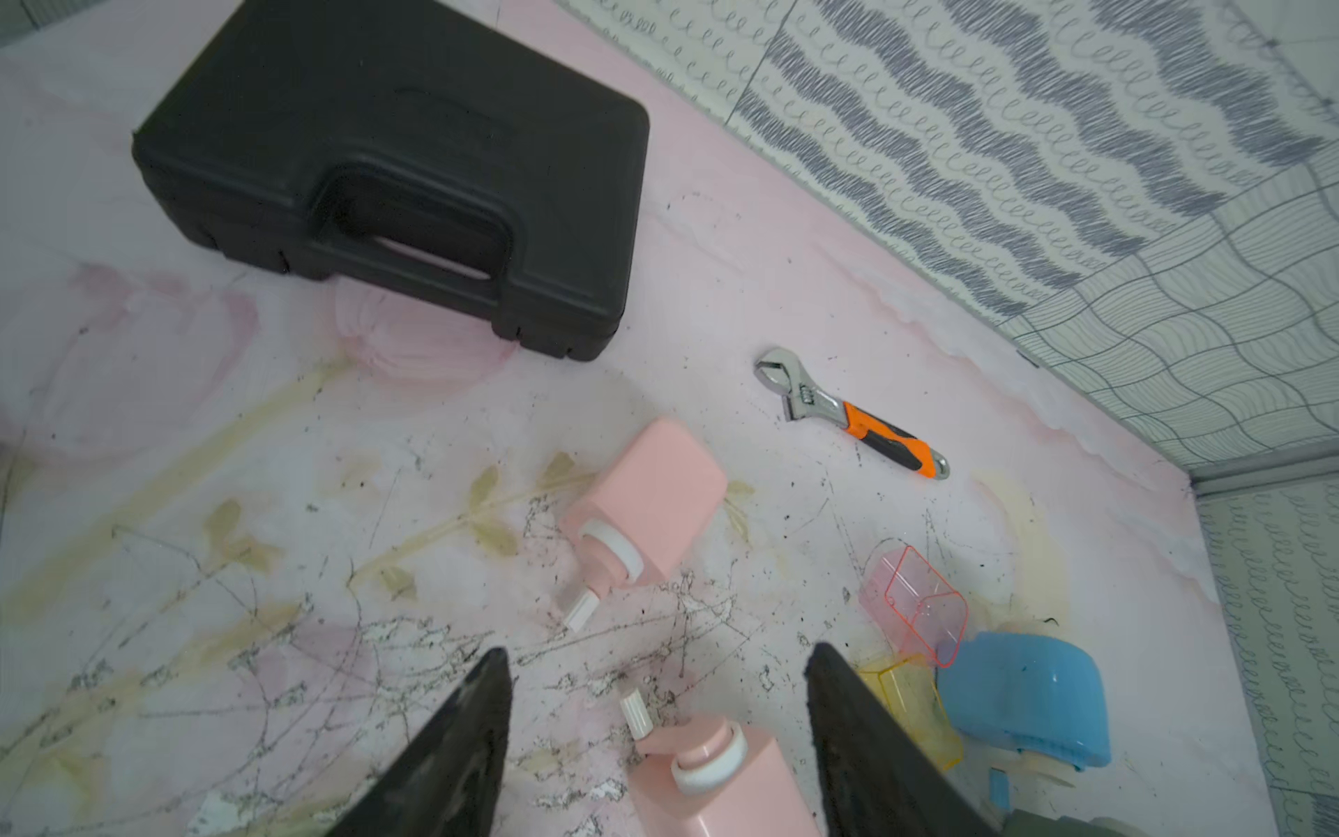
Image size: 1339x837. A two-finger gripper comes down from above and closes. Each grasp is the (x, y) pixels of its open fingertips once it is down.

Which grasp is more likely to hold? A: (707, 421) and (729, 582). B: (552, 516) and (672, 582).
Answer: B

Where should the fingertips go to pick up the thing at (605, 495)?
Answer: [[585, 457], [688, 565]]

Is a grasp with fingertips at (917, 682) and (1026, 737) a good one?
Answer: No

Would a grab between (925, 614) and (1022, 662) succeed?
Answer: No

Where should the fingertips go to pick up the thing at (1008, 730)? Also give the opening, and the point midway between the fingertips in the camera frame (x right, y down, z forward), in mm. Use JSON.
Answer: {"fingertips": [[1020, 625], [1034, 792]], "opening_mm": 89, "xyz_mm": [234, 177, 299]}

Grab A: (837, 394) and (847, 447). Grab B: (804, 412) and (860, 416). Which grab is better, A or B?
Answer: A

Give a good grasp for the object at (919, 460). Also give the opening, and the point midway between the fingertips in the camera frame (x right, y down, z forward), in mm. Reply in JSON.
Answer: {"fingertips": [[847, 460], [850, 389]], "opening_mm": 65, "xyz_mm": [159, 13, 397]}

